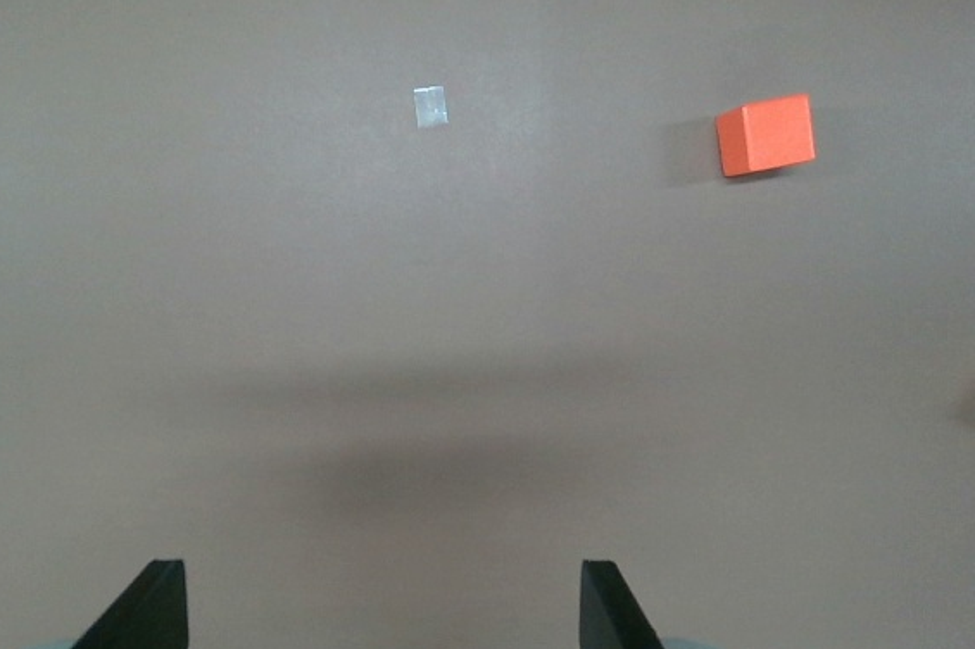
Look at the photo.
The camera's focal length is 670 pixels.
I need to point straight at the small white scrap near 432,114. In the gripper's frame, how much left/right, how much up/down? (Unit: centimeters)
The alignment correction needed for the small white scrap near 432,114 in the gripper frame is 1.3cm to the right and 19.4cm up.
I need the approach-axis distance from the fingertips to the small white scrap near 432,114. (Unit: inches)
It's 15.2in.
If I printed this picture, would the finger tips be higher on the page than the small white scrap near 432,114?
No.
